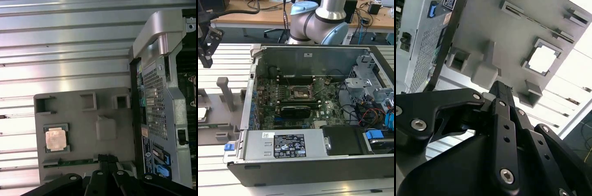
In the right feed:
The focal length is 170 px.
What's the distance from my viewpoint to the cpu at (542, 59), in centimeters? 33.5 centimeters
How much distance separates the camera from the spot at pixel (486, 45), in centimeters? 33.7 centimeters
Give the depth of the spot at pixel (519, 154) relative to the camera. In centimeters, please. 8.9 centimeters
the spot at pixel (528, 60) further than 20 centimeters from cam yes
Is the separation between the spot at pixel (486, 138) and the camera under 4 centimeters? no
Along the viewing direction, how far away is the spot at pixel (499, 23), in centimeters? 31.6 centimeters
